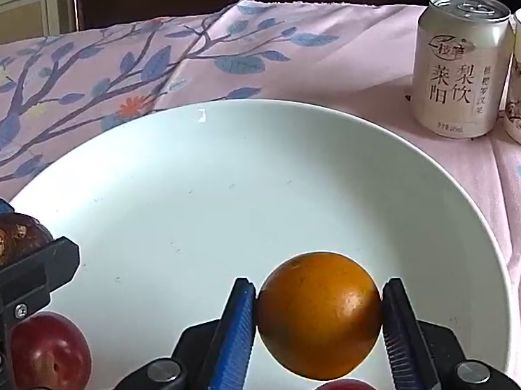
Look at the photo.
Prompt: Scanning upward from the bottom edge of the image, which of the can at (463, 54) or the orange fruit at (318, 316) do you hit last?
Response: the can

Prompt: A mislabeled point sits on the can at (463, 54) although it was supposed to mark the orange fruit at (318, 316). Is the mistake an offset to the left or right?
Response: right

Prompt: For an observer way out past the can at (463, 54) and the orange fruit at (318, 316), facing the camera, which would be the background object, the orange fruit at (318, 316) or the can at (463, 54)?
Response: the orange fruit

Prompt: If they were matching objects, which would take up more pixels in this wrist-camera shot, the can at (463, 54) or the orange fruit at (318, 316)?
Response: the orange fruit

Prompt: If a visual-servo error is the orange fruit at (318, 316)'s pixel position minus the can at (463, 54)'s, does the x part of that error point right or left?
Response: left

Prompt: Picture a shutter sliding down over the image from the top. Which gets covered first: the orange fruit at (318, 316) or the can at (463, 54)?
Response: the can

